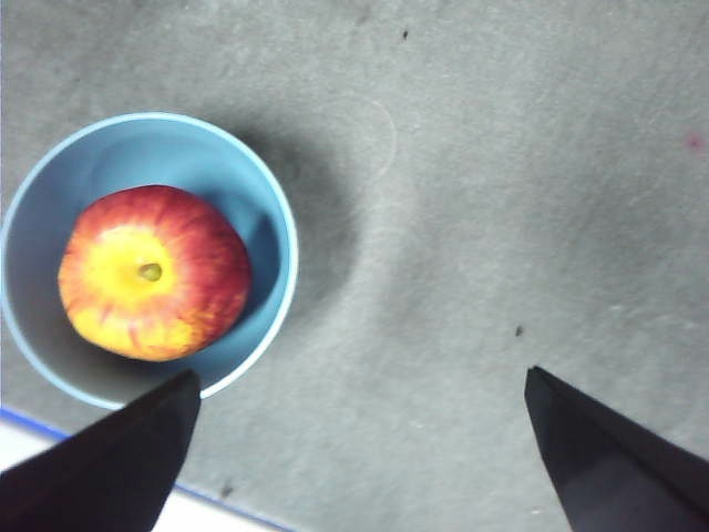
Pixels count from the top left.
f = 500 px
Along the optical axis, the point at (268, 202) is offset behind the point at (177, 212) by 3.0 cm.
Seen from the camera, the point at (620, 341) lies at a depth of 24.8 cm.
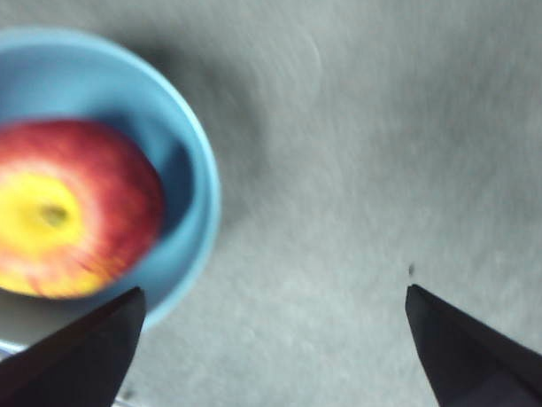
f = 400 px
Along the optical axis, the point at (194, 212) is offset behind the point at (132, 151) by 3.1 cm.
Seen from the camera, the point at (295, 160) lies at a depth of 20.8 cm.
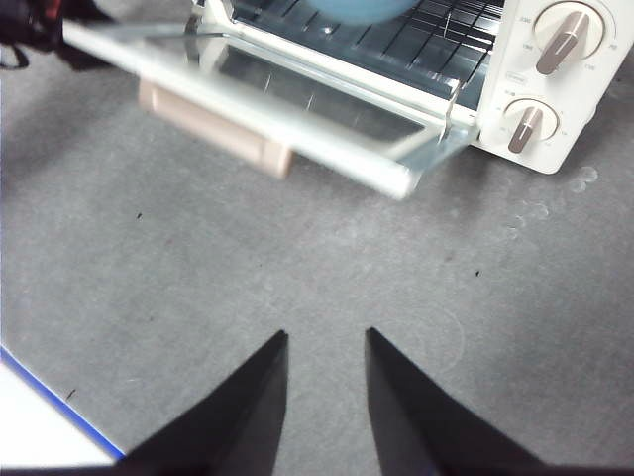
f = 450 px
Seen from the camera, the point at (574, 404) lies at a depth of 30.7 cm.
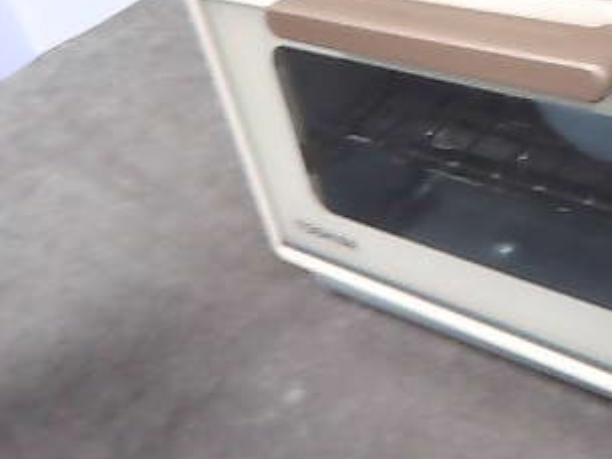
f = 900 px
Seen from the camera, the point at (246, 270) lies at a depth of 53.6 cm.
